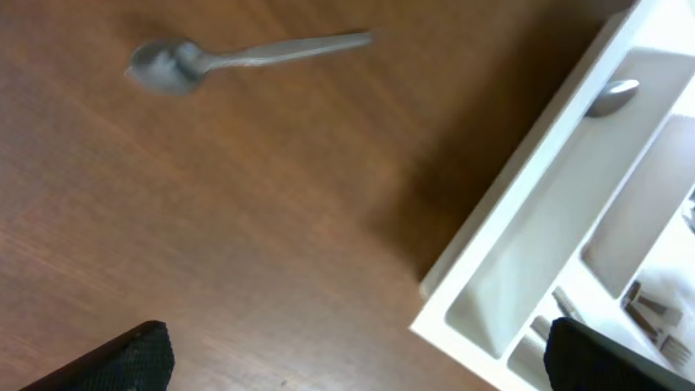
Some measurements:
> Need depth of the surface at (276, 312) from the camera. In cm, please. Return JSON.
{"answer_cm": 26.5}
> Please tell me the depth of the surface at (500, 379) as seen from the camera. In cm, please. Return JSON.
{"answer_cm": 28.7}
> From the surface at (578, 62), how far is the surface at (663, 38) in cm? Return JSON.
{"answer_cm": 6.9}
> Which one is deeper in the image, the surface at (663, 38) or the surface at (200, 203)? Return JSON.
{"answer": "surface at (663, 38)"}
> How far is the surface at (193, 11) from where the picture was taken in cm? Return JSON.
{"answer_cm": 21.5}
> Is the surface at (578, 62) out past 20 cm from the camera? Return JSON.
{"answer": true}
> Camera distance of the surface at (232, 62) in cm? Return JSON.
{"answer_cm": 22.7}
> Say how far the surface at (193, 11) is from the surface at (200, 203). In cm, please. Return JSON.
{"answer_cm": 10.4}
